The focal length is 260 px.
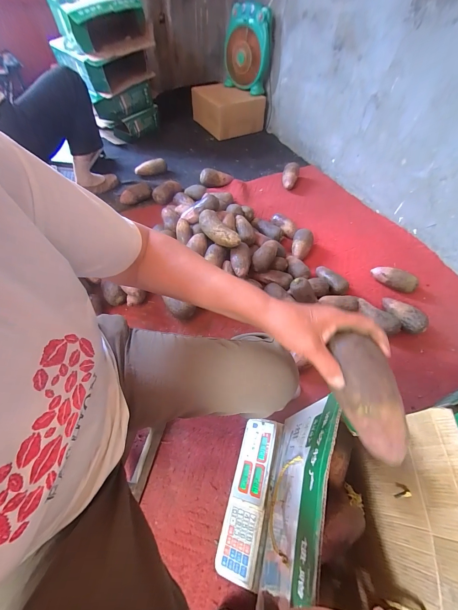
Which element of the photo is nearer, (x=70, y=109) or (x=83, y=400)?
(x=83, y=400)

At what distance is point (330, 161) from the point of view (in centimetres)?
137.2

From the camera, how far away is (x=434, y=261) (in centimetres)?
110.1

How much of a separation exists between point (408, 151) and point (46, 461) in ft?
4.744

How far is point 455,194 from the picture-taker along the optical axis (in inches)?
38.29

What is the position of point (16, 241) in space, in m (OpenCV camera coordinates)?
(-0.166, -0.049, 0.202)

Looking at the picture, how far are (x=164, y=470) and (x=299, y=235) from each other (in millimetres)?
939

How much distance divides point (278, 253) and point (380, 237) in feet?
1.726

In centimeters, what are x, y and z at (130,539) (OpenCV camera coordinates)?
(-12.5, 29.8, 32.9)

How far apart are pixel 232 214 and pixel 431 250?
0.877 metres

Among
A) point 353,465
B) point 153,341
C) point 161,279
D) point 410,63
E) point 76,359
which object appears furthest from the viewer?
point 410,63

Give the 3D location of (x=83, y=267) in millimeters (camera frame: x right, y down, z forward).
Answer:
(-163, -42, 289)

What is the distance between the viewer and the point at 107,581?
0.924 ft

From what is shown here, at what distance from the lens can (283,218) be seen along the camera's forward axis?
1139mm

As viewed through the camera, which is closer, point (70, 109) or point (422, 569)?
point (422, 569)

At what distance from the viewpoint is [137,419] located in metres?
0.443

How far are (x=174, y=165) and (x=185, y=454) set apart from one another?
1.328 m

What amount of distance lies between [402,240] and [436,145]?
14.24 inches

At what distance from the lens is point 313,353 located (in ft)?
0.897

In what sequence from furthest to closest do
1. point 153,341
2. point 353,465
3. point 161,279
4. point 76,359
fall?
point 353,465
point 153,341
point 161,279
point 76,359

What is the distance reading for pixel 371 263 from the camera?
43.66 inches

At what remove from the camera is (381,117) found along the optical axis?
1.094 metres
